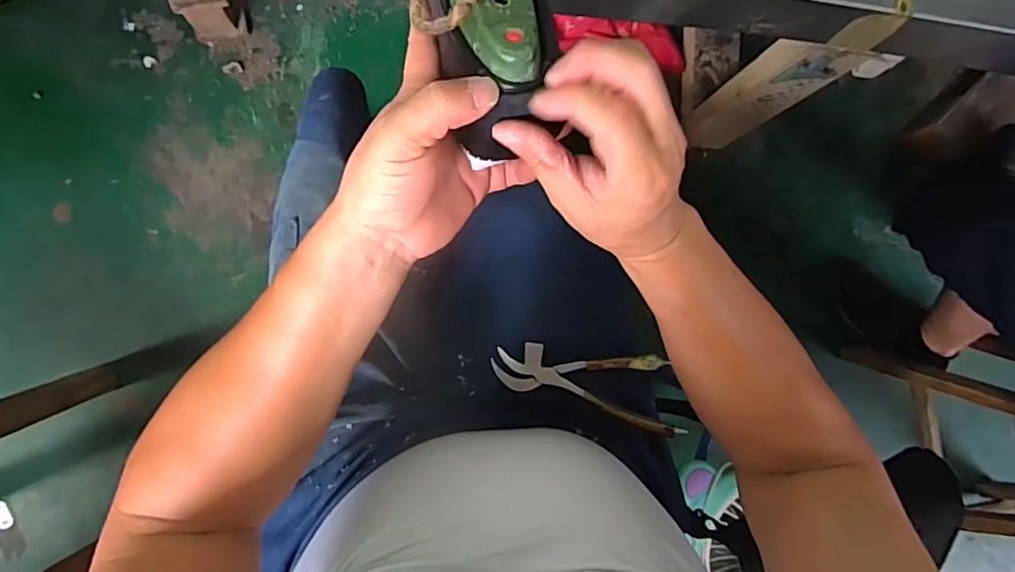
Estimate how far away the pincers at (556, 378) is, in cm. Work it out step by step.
Edge pixels: (495, 375), (688, 432)
True size ≈ 19.7 cm
Apparent size = sqrt((688 - 495)^2 + (432 - 375)^2) = 201 px
Focal length ≈ 550 px
Distance = focal length * true size / apparent size = 550 * 19.7 / 201 = 53.9 cm
